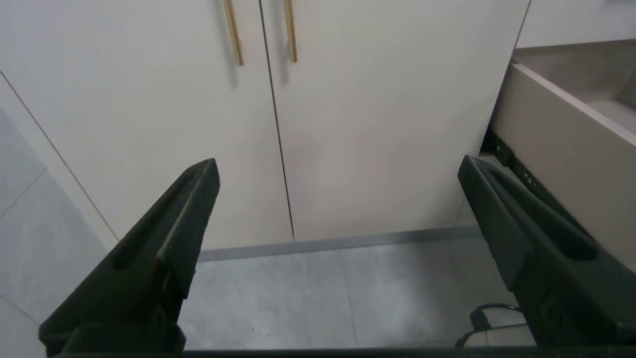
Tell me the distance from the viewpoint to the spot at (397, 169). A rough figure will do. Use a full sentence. Along the camera's viewing axis, the spot at (397, 169) is 685 mm out.
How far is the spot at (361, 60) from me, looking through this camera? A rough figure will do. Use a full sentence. The spot at (361, 60) appears at a camera distance of 526 mm.
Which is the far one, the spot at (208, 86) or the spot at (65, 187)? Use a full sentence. In terms of distance to the camera, between the spot at (208, 86) and the spot at (65, 187) the larger belongs to the spot at (65, 187).
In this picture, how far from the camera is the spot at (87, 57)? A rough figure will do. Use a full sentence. Along the camera's viewing axis, the spot at (87, 57) is 478 mm out.
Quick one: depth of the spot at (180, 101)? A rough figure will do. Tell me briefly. The spot at (180, 101) sits 540 mm from the camera.
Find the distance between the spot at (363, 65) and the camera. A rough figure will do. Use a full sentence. The spot at (363, 65) appears at a camera distance of 531 mm.
